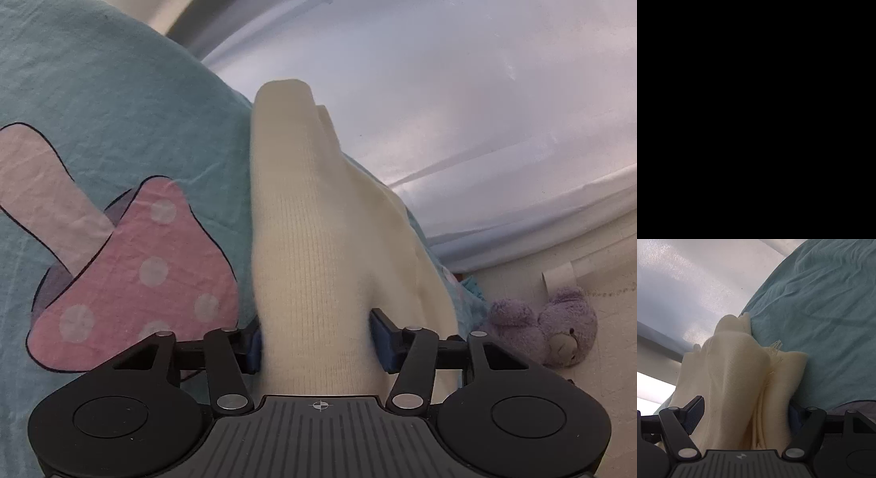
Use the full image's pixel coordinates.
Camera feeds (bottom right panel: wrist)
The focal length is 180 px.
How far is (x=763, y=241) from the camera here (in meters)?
0.283

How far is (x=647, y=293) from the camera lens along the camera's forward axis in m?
0.317

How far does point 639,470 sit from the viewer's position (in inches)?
1.59

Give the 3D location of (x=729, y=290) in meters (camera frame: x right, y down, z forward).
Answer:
(-0.055, -0.143, 0.359)

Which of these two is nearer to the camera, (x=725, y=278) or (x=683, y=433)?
(x=683, y=433)

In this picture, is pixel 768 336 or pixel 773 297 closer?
pixel 768 336

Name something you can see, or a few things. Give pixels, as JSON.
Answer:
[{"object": "garment", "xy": [736, 368]}]

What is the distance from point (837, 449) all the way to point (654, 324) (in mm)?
438

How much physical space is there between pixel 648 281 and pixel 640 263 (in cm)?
4.4

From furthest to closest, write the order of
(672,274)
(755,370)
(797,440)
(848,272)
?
(672,274) → (848,272) → (755,370) → (797,440)

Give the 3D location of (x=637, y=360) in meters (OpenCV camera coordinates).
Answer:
(-0.324, 0.007, 0.422)

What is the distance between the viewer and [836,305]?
0.498 feet

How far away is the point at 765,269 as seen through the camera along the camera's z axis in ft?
1.087

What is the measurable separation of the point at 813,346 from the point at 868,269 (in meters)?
0.090

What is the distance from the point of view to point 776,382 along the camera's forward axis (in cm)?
12.7

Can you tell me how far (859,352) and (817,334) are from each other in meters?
0.049

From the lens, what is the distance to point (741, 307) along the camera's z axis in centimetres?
39.4

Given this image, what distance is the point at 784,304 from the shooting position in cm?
21.0
